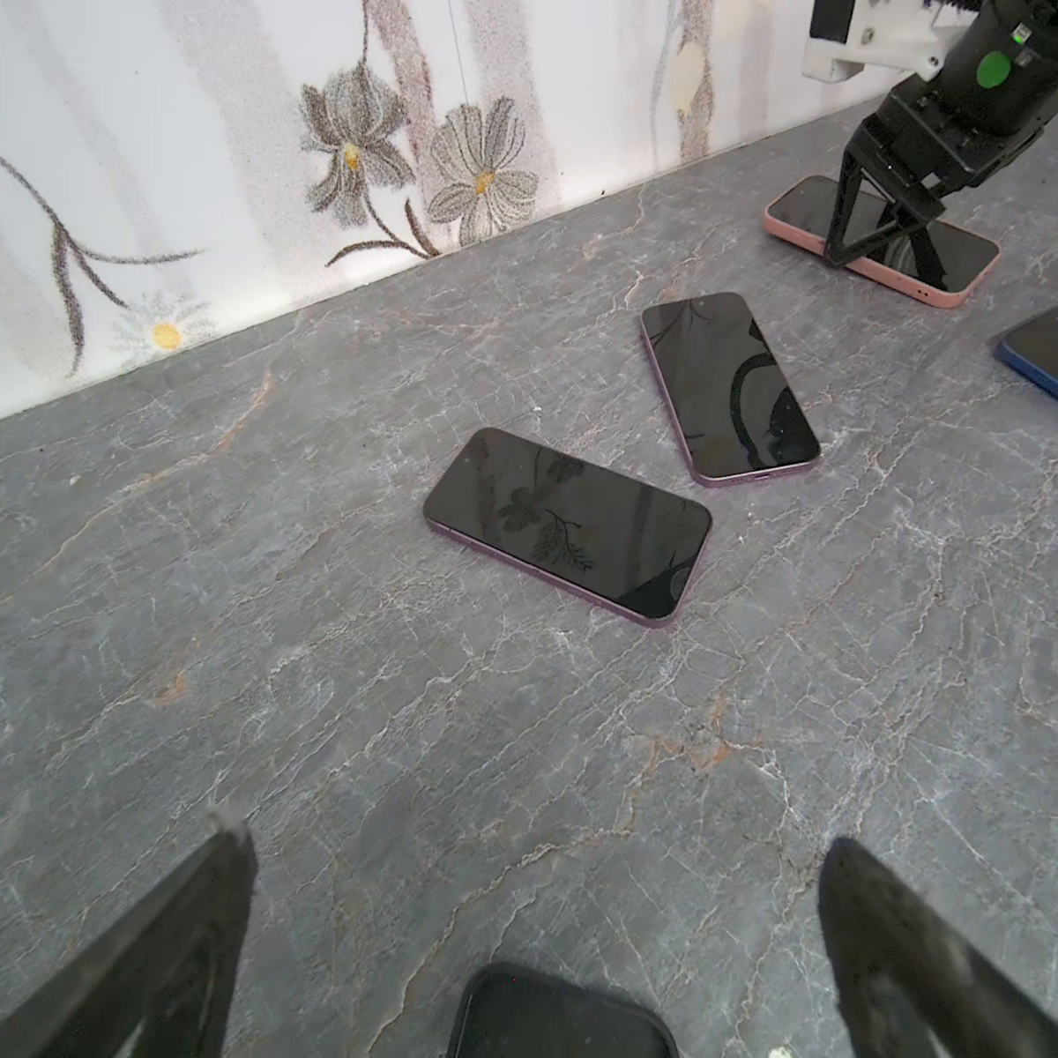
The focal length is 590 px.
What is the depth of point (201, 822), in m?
0.252
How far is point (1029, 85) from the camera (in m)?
0.303
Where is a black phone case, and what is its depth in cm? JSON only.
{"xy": [562, 1017], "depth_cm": 20.1}
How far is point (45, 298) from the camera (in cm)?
42.7
